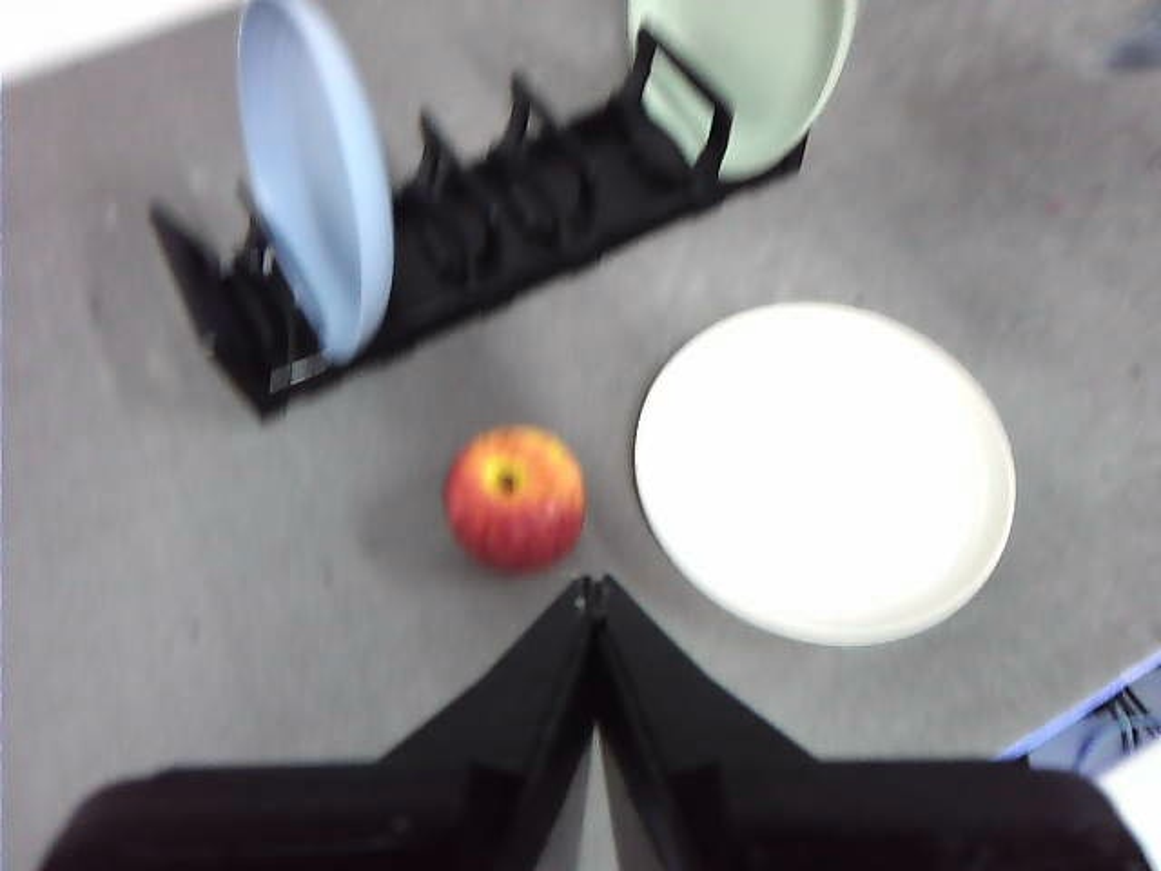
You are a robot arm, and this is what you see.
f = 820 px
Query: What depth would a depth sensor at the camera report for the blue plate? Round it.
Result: 20 inches
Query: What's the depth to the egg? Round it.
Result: egg not visible
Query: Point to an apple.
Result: (516, 498)
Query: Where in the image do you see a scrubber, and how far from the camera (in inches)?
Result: not in frame
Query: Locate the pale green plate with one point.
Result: (753, 73)
